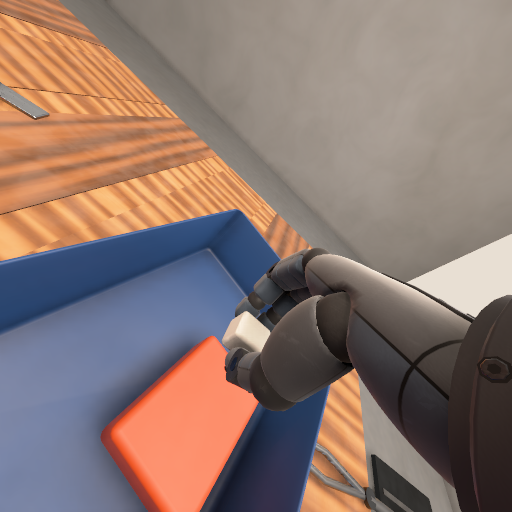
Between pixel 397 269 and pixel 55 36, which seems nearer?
pixel 55 36

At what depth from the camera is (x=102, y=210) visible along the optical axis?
36.2 cm

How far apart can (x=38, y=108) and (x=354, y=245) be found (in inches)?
107.18

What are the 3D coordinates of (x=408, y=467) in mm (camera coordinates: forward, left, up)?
(1074, -781, -1083)

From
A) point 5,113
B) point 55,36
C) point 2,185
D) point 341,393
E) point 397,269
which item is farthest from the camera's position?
point 397,269

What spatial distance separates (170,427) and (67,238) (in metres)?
0.285

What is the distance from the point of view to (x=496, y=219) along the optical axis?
202.2cm

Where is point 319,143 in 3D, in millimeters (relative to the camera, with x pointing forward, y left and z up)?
(2144, -649, 1150)

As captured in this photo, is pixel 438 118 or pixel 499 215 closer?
pixel 438 118

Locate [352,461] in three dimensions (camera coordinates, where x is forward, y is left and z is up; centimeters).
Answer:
(39.3, -18.1, -38.5)

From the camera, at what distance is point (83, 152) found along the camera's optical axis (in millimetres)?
402

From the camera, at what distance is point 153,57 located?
2040 mm

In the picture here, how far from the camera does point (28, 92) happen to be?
15.82 inches

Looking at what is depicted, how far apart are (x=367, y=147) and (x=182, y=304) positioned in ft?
7.766

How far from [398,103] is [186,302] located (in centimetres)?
243.3

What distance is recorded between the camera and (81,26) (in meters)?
0.668

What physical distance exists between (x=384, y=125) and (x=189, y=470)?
2.539 metres

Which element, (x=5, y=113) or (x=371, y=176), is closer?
(x=5, y=113)

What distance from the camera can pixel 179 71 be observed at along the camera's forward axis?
7.198 feet

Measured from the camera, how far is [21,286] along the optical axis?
0.583 ft

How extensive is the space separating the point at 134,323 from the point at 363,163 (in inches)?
96.12

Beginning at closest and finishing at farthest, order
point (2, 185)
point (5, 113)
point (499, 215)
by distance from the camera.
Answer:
point (2, 185) → point (5, 113) → point (499, 215)

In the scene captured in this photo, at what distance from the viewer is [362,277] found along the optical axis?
0.072 meters
